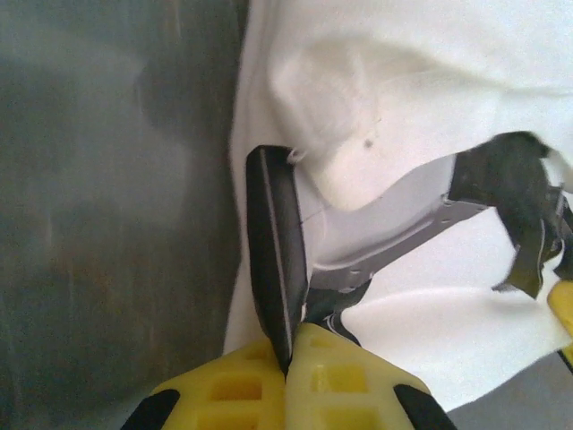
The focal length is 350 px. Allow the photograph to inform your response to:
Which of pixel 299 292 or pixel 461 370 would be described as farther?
pixel 461 370

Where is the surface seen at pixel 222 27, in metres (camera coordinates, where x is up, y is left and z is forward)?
(0.044, 0.014, 0.081)

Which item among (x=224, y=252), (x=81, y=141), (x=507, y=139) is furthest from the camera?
(x=507, y=139)

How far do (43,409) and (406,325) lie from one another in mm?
102

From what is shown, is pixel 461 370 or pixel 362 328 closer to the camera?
pixel 362 328

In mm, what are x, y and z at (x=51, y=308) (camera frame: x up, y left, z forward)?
(-19, 47, 71)

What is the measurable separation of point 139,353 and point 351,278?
0.058 m

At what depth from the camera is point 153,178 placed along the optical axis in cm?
7.8

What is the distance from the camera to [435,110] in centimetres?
9.7

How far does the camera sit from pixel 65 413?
7.7 cm

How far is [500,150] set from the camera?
12.4 cm

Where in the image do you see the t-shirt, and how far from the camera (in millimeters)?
(429,81), 94 millimeters

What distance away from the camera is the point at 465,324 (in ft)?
0.445

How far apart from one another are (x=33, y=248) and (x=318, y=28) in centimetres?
7.2

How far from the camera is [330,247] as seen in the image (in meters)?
0.092

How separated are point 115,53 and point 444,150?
0.281ft

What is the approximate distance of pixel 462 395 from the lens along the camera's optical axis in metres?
0.143

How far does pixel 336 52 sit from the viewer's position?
77 mm
